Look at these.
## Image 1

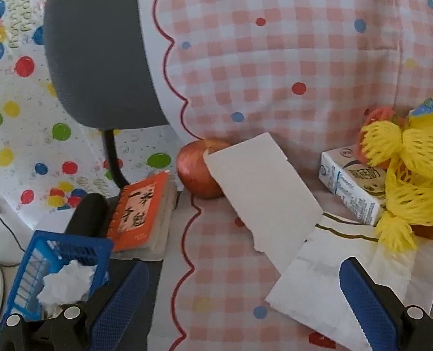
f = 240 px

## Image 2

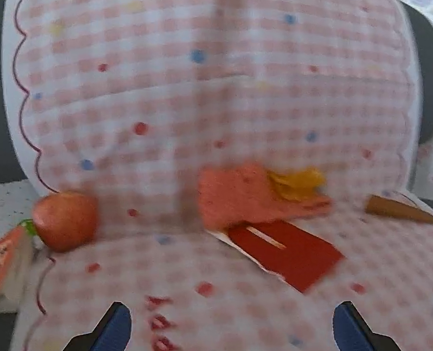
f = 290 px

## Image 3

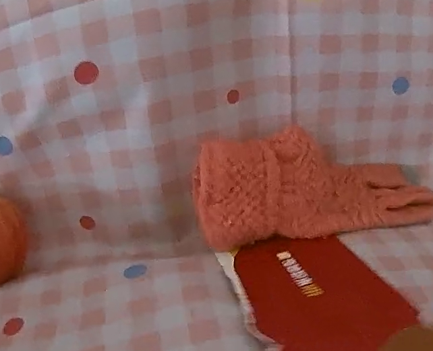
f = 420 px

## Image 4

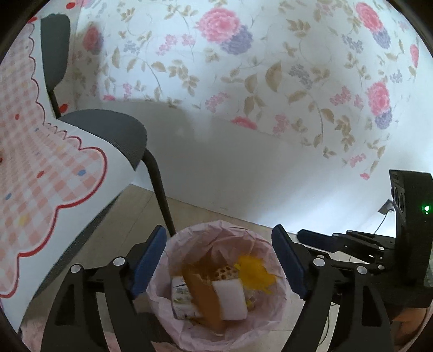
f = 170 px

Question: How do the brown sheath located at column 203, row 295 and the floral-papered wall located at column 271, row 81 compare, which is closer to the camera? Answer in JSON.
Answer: {"value": "brown sheath"}

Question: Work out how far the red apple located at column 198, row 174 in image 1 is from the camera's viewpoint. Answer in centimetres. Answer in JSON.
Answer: {"value_cm": 27.4}

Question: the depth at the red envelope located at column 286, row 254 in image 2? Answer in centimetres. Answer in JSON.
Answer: {"value_cm": 28.6}

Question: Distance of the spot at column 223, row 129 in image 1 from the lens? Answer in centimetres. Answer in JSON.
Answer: {"value_cm": 29.3}

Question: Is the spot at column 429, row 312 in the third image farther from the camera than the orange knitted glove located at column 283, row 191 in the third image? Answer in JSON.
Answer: {"value": false}

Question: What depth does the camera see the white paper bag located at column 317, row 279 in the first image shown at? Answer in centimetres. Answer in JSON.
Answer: {"value_cm": 18.1}

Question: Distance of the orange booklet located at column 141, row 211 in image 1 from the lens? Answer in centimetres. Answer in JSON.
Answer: {"value_cm": 26.1}

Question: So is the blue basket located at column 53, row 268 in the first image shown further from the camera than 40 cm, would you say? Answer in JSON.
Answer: {"value": false}

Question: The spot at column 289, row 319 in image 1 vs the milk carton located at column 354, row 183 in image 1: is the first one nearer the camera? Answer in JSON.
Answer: {"value": true}

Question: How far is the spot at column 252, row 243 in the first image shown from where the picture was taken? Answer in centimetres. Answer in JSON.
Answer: {"value_cm": 23.8}

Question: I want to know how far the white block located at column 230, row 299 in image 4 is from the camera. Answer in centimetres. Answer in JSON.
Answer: {"value_cm": 29.4}

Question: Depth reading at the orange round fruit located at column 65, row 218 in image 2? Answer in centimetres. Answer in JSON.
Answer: {"value_cm": 29.4}

